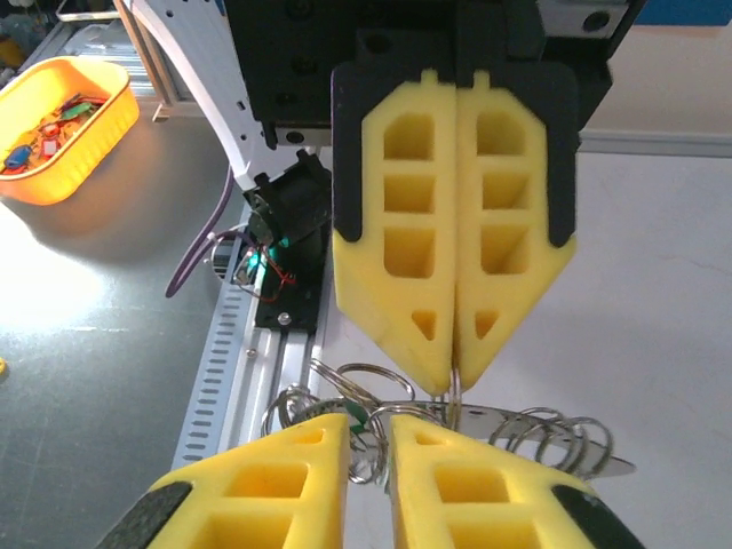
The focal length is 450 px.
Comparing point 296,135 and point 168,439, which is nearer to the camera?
point 296,135

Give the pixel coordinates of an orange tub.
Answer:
(63, 114)

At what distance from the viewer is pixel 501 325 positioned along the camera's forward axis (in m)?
0.09

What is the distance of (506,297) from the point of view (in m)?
0.09

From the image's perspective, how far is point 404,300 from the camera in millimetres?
89

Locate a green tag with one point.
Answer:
[363, 420]

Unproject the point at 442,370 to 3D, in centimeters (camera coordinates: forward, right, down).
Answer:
(8.9, 1.6, 1.9)

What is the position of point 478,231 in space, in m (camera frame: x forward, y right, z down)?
(0.090, 0.023, -0.009)

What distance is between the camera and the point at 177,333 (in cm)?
49.2

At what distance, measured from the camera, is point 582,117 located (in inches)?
5.11

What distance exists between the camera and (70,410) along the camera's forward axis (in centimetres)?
44.6

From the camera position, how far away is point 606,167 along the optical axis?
2.059 feet

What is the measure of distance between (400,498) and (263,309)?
449 millimetres

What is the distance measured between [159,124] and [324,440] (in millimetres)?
725

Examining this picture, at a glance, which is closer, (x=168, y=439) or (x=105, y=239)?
(x=168, y=439)

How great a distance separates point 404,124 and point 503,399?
41.3cm

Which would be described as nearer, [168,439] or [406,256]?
[406,256]

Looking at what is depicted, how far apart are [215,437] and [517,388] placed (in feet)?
0.99

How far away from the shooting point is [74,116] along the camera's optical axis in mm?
671
